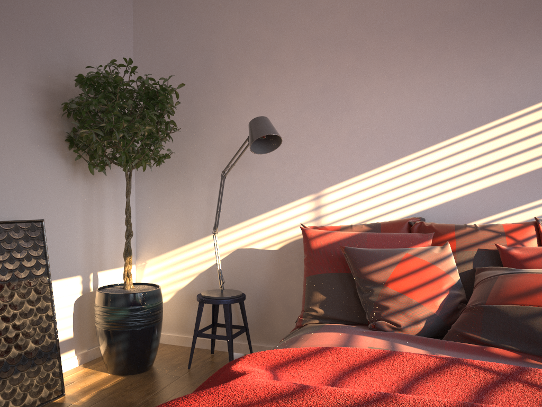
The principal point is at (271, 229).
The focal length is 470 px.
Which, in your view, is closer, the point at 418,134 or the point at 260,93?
the point at 418,134

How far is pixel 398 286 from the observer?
7.29ft

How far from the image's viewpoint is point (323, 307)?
2.42m

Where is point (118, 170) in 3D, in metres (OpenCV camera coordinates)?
(-1.16, -0.45, 3.55)

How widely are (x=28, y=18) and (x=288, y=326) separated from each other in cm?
255

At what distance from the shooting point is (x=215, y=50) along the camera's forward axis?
3.43m

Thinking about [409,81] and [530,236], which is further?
[409,81]

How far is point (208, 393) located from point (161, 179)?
8.51ft

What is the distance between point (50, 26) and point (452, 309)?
2855 millimetres

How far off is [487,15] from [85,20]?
2.59 m

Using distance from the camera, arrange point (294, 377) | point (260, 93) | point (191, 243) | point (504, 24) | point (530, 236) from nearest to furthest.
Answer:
1. point (294, 377)
2. point (530, 236)
3. point (504, 24)
4. point (260, 93)
5. point (191, 243)

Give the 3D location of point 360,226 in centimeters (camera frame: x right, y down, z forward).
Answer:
(55, -2, 288)

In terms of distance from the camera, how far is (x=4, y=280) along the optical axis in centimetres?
244

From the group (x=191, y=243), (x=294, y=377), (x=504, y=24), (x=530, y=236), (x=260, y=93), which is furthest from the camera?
(x=191, y=243)

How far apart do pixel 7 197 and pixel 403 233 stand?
2257mm

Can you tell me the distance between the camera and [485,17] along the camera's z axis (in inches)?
110

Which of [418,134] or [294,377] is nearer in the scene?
[294,377]

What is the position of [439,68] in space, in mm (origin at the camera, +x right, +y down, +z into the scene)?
(1040, -993, 2899)

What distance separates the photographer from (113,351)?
296 centimetres

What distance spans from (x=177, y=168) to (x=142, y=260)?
2.63ft

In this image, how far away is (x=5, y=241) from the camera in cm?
246

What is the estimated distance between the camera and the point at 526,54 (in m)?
2.73

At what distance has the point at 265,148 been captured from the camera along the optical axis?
2.78 meters
